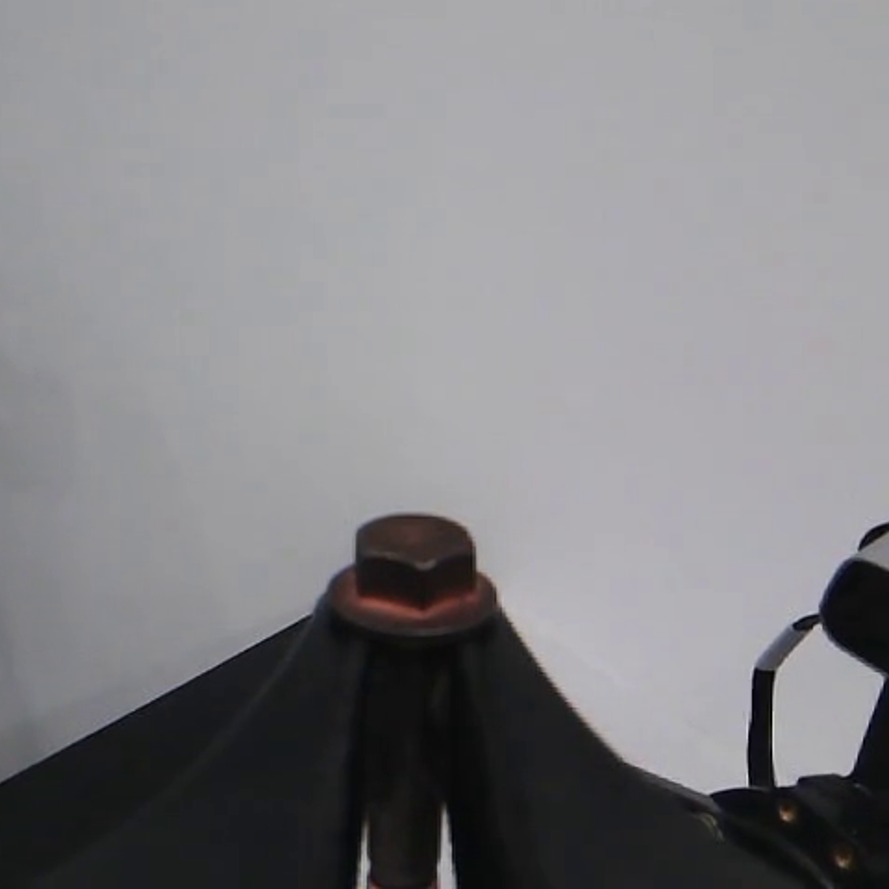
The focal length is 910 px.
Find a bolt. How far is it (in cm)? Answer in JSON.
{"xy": [413, 560], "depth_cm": 9.8}
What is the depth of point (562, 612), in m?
0.69
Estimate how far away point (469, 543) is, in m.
0.10
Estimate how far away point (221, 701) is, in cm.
55.7
